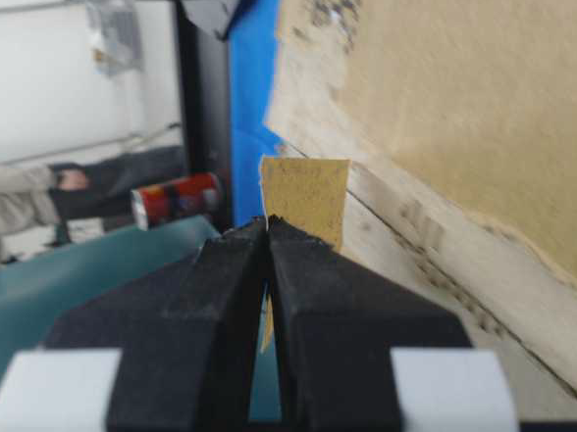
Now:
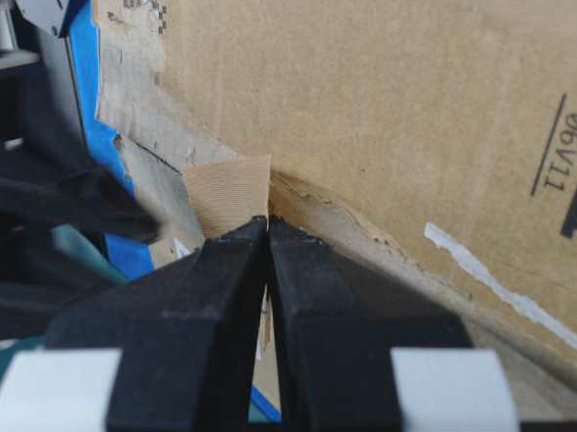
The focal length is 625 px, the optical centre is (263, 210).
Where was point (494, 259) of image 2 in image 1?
out of view
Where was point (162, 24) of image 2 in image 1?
[350, 44]
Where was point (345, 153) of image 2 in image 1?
[537, 191]
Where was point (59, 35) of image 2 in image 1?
[221, 39]
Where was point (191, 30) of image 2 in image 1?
[380, 53]
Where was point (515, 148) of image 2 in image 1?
out of view
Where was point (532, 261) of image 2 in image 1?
out of view
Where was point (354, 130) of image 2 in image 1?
[551, 169]
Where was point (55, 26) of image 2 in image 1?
[218, 30]
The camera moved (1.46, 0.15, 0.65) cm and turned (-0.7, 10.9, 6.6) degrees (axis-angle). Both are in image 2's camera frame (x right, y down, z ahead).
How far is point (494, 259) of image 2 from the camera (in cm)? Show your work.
In image 1: out of view, so can't triangulate
Depth: about 12.0 cm
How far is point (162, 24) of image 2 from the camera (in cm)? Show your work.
In image 1: (350, 44)
Lens distortion: small
With the camera's turn undone = (350, 44) rotated by (0.7, -10.9, -6.6) degrees = (211, 35)
Disparity in x = 211 - 162 = 49 px
Pixels from centre = 211 - 263 = -52 px
Depth = (focal length * move right - pixels from centre * move ahead) / disparity = (625 * 1.46 - (-52) * 0.65) / 49 = (912.5 - (-33.8)) / 49 = 946.3 / 49 = 19.3 cm
